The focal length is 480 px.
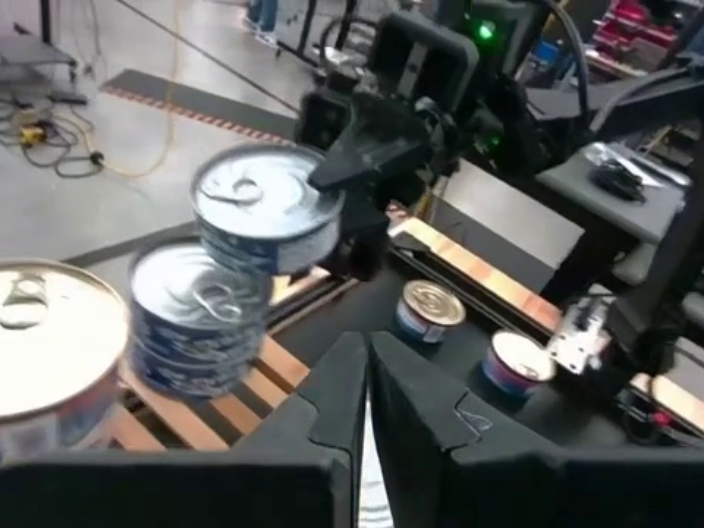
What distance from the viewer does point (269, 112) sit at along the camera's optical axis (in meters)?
3.455

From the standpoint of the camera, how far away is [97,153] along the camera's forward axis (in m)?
2.304

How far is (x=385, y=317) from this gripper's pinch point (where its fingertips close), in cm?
57.5

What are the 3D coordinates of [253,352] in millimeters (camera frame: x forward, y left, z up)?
(294, 62, -55)

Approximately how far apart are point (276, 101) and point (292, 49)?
1.387 m

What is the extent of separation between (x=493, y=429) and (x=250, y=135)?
3.188 meters

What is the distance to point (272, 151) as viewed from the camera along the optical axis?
28.6cm

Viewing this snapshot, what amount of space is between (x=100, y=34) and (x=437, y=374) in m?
4.445

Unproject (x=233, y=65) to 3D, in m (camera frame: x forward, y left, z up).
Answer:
(4.009, 1.014, 1.698)

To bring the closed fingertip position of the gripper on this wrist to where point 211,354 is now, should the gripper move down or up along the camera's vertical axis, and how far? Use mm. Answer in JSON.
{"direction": "down", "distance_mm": 31}

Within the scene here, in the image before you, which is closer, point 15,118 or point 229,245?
point 229,245

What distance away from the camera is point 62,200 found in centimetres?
198.2

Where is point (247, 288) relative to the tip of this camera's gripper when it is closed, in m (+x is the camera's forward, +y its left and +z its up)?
(0.157, 0.063, 0.006)

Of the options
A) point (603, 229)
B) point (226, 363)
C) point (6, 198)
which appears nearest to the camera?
point (226, 363)

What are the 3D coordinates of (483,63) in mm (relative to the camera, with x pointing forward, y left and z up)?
(351, -95, 145)

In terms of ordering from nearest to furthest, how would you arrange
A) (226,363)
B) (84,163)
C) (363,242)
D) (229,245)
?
(229,245), (226,363), (363,242), (84,163)

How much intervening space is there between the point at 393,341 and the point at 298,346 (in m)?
0.500

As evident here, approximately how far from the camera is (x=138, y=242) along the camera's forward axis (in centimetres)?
194.0

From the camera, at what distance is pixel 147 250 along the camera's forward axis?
28.0cm

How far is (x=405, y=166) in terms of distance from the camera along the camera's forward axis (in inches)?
11.84

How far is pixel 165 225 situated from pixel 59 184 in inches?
20.19

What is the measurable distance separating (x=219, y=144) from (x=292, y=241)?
9.208 feet

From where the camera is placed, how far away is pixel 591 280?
38.39 inches

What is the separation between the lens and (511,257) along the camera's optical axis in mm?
2680

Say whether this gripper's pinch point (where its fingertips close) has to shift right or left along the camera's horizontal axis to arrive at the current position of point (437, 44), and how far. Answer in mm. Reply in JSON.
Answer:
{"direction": "right", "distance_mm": 48}

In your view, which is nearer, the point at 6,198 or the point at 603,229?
the point at 603,229

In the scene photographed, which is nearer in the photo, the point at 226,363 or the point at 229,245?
the point at 229,245
